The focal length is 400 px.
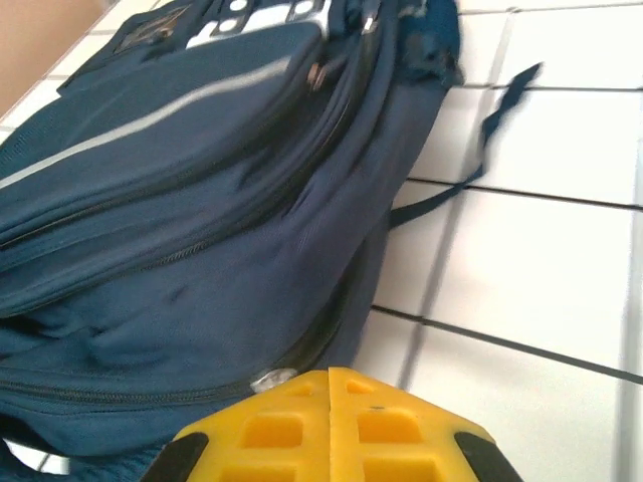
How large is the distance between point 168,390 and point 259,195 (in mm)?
90

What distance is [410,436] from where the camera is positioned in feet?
0.230

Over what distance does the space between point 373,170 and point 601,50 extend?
0.242 metres

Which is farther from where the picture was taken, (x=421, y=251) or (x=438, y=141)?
(x=438, y=141)

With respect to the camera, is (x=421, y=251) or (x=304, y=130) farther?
(x=421, y=251)

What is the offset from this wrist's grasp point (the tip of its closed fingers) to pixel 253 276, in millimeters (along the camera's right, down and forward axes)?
(-30, -21, 71)

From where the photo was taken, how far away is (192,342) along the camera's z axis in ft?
0.534

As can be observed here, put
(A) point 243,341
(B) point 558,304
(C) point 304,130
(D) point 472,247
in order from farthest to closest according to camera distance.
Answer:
1. (D) point 472,247
2. (B) point 558,304
3. (C) point 304,130
4. (A) point 243,341

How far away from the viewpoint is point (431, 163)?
0.286 metres

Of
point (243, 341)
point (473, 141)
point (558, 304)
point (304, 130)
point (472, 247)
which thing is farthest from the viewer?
point (473, 141)

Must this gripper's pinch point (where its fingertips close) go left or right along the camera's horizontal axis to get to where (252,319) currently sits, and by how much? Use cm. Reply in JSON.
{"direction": "left", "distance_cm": 3.0}

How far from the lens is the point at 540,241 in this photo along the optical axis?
0.234m

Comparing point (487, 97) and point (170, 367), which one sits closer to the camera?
point (170, 367)

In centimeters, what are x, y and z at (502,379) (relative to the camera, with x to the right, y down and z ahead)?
(9.3, 6.8, 20.1)

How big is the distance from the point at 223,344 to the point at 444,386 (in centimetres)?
11.9

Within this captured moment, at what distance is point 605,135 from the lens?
0.258 metres

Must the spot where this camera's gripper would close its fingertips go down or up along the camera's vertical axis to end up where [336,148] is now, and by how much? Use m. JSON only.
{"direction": "up", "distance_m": 0.080}

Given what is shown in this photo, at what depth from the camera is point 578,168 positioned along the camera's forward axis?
0.826 feet

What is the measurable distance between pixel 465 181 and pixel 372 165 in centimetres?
10.9

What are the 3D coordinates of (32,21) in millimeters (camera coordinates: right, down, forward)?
(-426, -330, 581)

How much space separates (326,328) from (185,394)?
6.6cm

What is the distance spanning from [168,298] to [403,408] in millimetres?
123

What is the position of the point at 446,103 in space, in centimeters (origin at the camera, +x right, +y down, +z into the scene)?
(9.9, -11.2, 31.3)

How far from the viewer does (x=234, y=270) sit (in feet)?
0.539

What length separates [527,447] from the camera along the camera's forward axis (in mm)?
183

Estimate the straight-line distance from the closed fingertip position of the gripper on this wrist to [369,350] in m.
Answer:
0.141

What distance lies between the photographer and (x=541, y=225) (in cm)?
23.9
